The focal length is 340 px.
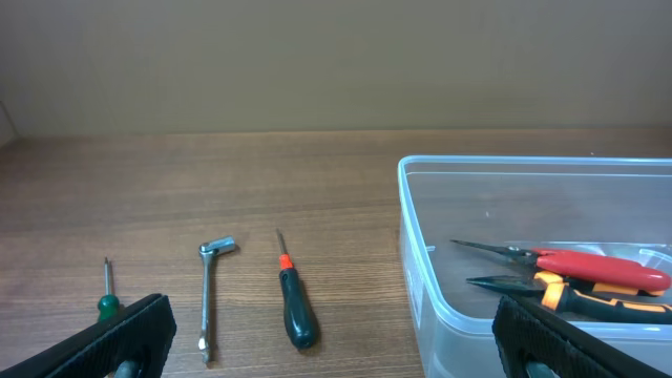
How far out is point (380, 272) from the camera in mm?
332

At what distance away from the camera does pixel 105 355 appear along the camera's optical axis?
0.069 metres

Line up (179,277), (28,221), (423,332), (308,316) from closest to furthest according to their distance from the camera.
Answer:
(423,332) → (308,316) → (179,277) → (28,221)

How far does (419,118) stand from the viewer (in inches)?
24.40

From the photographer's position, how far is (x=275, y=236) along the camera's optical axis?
1.235 ft

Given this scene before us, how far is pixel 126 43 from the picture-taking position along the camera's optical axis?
20.98 inches

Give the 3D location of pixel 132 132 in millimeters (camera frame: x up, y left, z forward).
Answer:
(104, 372, 615)

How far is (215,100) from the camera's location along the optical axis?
1.929 ft

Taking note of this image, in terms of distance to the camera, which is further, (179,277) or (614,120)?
(614,120)

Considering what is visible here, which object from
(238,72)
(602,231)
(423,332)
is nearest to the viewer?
(423,332)

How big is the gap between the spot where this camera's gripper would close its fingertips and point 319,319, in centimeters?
20.7

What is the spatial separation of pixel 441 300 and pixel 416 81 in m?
0.476

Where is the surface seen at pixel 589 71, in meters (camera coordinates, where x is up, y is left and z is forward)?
(0.204, -0.435, 0.582)

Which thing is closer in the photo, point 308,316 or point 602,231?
point 308,316

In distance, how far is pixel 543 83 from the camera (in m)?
0.591

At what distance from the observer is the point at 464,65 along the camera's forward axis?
57.0cm

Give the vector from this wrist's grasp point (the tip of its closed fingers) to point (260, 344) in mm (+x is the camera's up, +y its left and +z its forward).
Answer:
(-88, 59, 173)

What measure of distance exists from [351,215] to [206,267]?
17.0 centimetres

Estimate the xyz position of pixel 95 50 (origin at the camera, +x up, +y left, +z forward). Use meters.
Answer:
(0.222, 0.386, 0.537)

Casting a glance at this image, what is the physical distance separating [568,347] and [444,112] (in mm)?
595

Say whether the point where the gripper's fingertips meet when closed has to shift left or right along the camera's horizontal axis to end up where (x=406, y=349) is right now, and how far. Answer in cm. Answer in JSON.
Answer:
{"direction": "right", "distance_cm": 5.5}

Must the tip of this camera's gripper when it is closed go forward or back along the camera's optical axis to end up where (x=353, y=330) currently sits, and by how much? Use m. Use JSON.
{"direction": "forward", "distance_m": 0.183}

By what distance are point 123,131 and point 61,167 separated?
0.425ft

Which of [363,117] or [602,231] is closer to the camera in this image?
[602,231]

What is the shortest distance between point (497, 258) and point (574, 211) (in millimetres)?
94

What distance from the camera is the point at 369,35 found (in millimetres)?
539

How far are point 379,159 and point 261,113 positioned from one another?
0.231 m
